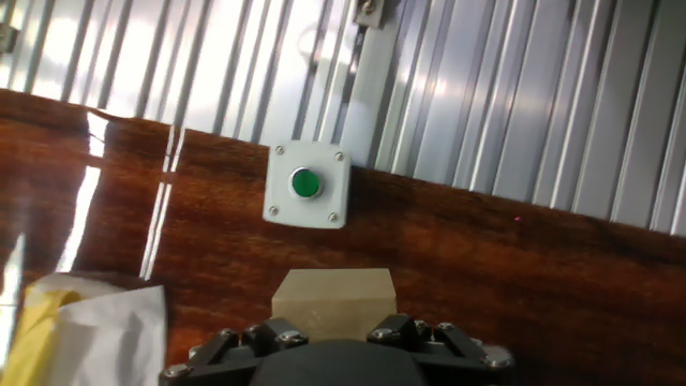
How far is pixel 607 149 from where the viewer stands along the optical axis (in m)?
0.48

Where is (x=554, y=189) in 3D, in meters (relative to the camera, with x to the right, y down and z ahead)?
(0.207, 0.001, 0.482)

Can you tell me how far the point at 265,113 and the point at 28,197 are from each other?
255mm

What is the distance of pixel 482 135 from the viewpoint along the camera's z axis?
487mm

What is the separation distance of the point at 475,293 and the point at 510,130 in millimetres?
166

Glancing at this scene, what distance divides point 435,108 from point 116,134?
32.4 cm

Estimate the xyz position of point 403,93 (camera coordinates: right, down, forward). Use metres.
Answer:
(0.058, -0.096, 0.489)

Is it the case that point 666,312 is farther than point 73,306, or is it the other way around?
point 666,312

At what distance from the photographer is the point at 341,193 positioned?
41.2 cm

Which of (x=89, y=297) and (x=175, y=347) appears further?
(x=175, y=347)

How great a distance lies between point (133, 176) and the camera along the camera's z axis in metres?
0.49

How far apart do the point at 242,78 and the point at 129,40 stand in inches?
4.85

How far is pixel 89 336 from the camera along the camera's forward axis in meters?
0.45

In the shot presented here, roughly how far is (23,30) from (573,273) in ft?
2.00

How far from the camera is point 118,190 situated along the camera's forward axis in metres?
0.49

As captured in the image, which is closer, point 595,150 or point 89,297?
point 89,297

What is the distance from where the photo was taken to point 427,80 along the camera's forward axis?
19.27 inches

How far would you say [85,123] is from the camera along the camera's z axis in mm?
494

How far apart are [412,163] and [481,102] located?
0.09 metres

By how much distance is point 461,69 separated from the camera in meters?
0.49

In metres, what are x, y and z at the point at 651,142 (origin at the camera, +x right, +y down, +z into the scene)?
(0.302, -0.046, 0.481)
